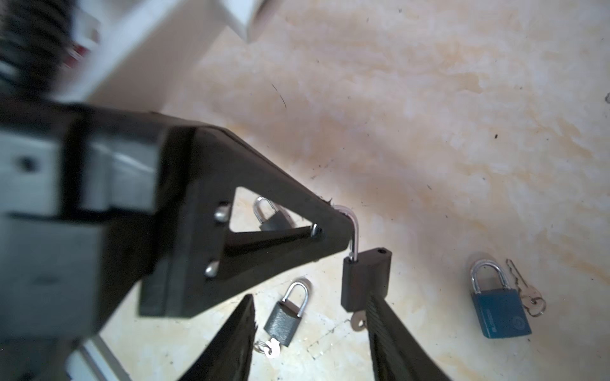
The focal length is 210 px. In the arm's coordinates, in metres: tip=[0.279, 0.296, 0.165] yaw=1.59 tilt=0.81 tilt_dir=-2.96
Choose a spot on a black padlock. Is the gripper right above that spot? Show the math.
Black padlock: pixel (365, 266)
Going straight down, the gripper lands at: (329, 281)
Gap right in the picture ≈ 0.028 m
Gap up in the picture ≈ 0.016 m
Picture right, in the arm's axes = (cos(yaw), sin(yaw)) = (cos(1.59), sin(1.59)) = (-0.019, 1.000)
Picture up, in the arm's axes = (-sin(yaw), cos(yaw)) = (-1.000, -0.019)
Move = gap right * picture right + gap up * picture up = 0.028 * (-0.019, 1.000) + 0.016 * (-1.000, -0.019) = (-0.017, 0.028) m
Target = tip + move = (0.279, 0.296) + (-0.017, 0.028) = (0.262, 0.324) m
Distance to move = sqrt((-0.017)^2 + 0.028^2) = 0.033 m
Lined up (within 0.02 m)? 0.033 >= 0.02, so no
